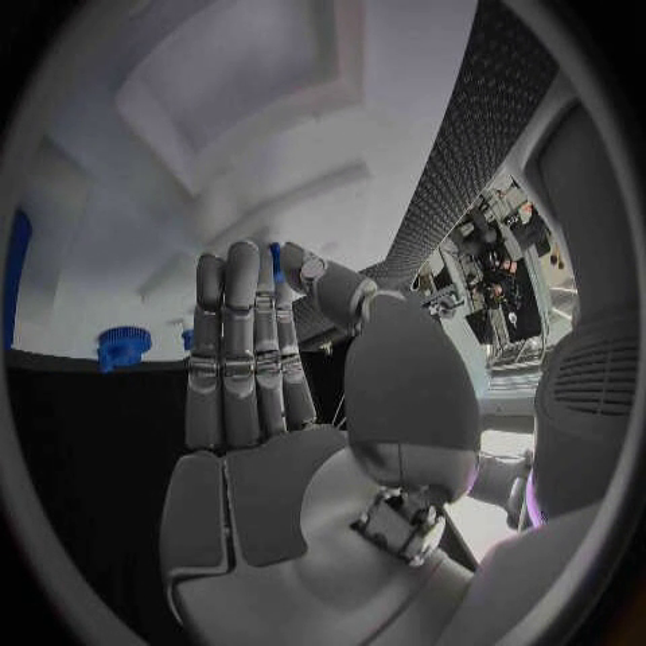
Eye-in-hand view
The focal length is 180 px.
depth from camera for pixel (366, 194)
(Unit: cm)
11.5 centimeters
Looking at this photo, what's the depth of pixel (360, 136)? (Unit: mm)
74 millimeters
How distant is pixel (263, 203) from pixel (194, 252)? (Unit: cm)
5.3 centimeters
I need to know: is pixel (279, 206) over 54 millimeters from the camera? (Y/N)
Y
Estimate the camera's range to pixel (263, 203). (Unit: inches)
3.7 inches
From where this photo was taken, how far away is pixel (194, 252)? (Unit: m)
0.099 meters
